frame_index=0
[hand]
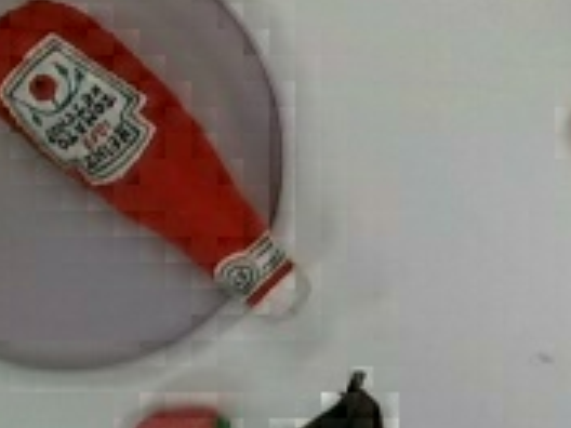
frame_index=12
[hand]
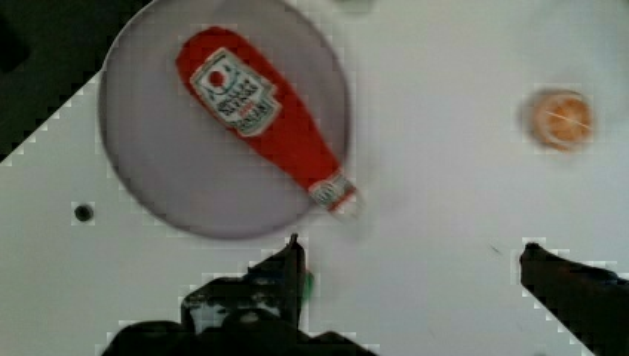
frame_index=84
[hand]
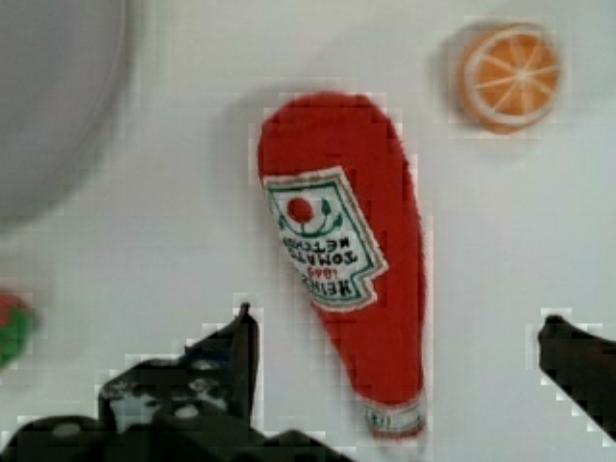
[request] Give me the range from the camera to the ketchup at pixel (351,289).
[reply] That's 27.9 centimeters.
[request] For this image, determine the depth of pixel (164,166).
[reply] Looks like 30.6 centimeters.
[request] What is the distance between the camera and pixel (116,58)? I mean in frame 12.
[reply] Roughly 41.6 centimeters.
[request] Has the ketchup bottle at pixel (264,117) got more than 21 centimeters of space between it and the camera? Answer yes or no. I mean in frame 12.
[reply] Yes
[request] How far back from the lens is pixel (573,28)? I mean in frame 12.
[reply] Depth: 46.0 centimeters.
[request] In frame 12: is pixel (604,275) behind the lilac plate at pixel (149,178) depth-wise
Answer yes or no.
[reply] No
